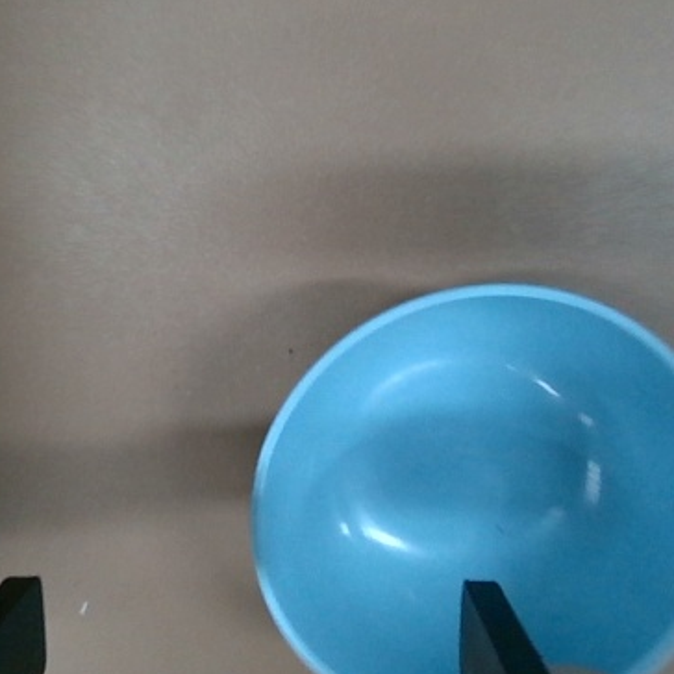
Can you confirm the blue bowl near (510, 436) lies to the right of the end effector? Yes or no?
yes
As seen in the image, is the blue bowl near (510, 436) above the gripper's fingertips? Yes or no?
yes
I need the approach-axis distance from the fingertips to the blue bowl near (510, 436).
7.6 cm
